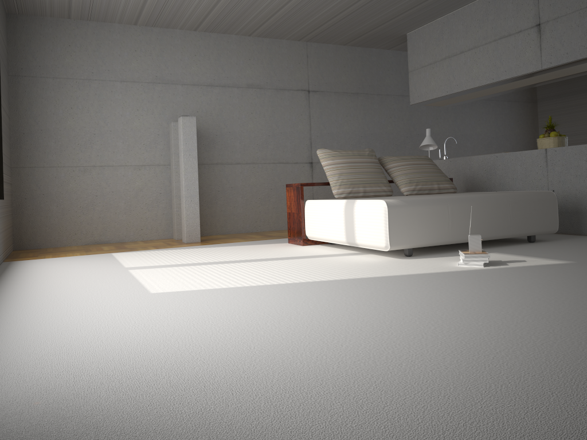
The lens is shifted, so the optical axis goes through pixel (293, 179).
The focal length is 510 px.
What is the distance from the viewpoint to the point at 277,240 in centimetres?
655

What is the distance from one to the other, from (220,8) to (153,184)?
2.67m

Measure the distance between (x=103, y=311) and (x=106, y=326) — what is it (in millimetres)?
374

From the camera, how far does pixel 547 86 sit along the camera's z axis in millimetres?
10659

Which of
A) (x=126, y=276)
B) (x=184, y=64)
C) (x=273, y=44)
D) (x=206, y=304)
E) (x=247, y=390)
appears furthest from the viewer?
(x=273, y=44)

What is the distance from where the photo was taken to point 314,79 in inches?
339

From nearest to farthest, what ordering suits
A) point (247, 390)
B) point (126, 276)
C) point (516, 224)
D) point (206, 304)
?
point (247, 390), point (206, 304), point (126, 276), point (516, 224)

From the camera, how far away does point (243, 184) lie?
26.3 feet

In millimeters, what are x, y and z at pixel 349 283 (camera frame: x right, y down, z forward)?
(370, 692, 3356)

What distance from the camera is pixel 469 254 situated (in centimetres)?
384

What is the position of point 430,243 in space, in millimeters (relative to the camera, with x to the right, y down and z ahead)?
(1227, 570, 4529)

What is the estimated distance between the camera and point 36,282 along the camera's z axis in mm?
3936

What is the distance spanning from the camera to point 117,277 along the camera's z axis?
403 centimetres

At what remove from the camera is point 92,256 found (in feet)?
18.2

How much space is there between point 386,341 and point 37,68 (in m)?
6.49

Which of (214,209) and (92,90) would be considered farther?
(214,209)

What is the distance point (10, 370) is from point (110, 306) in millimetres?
1069

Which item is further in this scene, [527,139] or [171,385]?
[527,139]

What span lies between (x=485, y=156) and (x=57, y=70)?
5.97m

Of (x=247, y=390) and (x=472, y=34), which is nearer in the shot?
(x=247, y=390)

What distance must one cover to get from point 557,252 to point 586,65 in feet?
9.09

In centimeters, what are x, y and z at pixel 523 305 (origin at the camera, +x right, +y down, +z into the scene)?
(117, 64, 258)

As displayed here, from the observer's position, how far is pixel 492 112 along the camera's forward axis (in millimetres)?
10326
